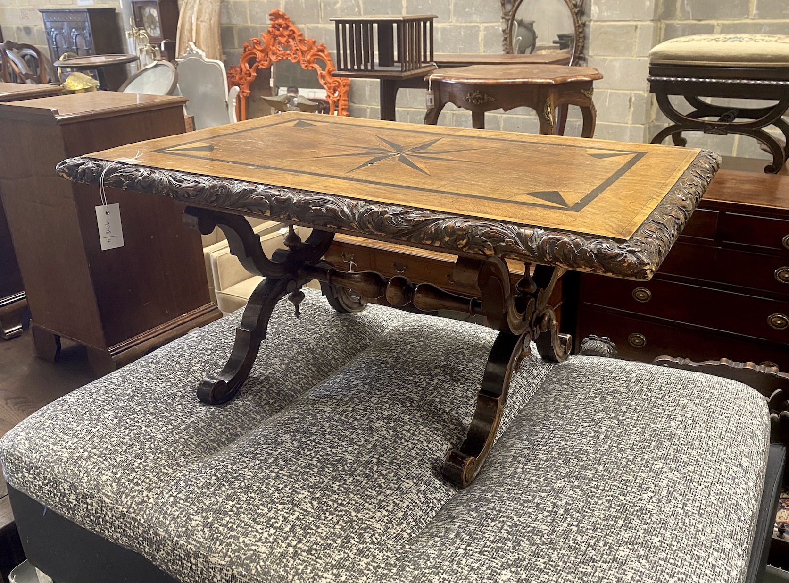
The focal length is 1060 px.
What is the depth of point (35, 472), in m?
2.765
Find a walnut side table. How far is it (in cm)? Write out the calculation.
Position in the image: (516, 93)
Edges: (432, 88), (592, 95)
Size in pixels = sqrt((592 - 432)^2 + (95 - 88)^2) = 160 px
Real size ≈ 63.0 cm
Distance = focal length * real size / size in pixels = 1060 * 63.0 / 160 = 417.4 cm
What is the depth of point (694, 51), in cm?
414.6
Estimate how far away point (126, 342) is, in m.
3.930
